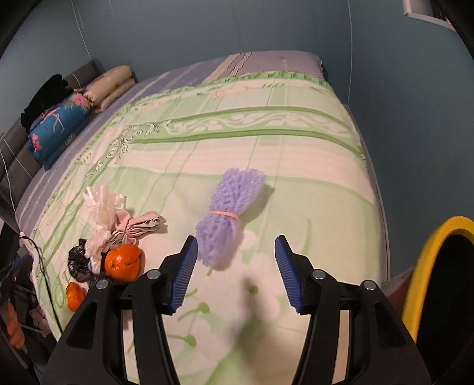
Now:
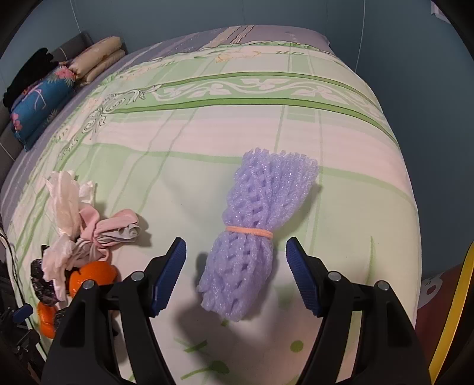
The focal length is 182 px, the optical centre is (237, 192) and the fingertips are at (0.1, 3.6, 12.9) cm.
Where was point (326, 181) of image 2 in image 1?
[278, 185]
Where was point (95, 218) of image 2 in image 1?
[127, 217]
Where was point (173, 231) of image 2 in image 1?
[181, 223]
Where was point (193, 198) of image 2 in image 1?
[195, 202]
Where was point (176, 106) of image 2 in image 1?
[183, 139]
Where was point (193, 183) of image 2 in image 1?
[195, 193]
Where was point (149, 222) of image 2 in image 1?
[166, 218]
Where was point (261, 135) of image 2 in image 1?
[239, 158]
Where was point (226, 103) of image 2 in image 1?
[219, 137]
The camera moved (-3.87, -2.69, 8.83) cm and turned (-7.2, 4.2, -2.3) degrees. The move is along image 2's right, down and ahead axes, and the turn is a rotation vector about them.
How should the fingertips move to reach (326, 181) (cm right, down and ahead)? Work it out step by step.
Match in image 1: (278, 185)
Lens distortion: too large to triangulate
Depth by eye ≈ 14.3 cm
Right of the camera ≈ 7.6 cm
Down from the camera ≈ -0.9 cm
Offset = (right, down, depth) - fingertips = (7.6, -0.9, 14.3) - (0.1, 3.6, 12.9) = (7.5, -4.5, 1.4) cm
Between the fingers? no
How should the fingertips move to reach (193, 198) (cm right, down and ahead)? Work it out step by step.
Match in image 1: (195, 202)
Lens distortion: small
Corrected for the turn = (195, 202) rotated by (7.2, -4.2, 2.3) degrees = (181, 177)
Shift in y = 177 - 198 = -21 px
Pixels from centre = 177 - 192 = -15 px
Depth = (focal length × move down - pixels from centre × move ahead) / shift = (182 × (-2.69) - (-15) × 8.83) / (-21) = (-489.58 - (-132.45)) / (-21) = -357.13 / (-21) = 17.0 cm
Right of the camera = (x - centre x) × depth / focal length = (193 - 237) × 17.0 / 182 = -4.1 cm
Down from the camera = (y - centre y) × depth / focal length = (198 - 192) × 17.0 / 182 = 0.6 cm
Offset = (right, down, depth) - fingertips = (-4.1, 0.6, 17.0) - (0.1, 3.6, 12.9) = (-4.2, -3.0, 4.1) cm
Between the fingers? no
